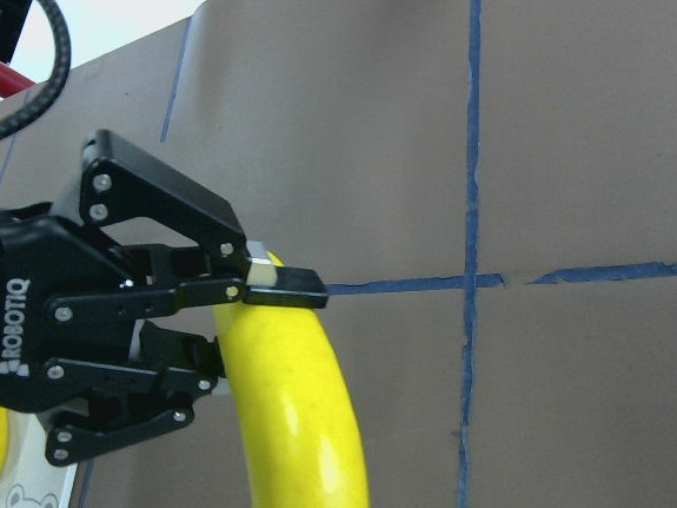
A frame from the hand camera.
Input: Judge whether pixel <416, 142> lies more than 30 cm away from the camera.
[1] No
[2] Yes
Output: [2] Yes
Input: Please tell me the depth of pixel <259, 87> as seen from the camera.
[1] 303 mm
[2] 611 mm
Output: [2] 611 mm
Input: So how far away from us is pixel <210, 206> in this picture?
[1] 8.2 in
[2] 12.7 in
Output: [1] 8.2 in
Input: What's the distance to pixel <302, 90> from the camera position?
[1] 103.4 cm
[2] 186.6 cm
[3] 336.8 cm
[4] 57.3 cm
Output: [4] 57.3 cm
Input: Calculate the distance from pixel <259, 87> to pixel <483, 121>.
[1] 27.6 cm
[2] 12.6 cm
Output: [1] 27.6 cm
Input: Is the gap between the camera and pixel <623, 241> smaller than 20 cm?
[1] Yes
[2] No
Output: [2] No
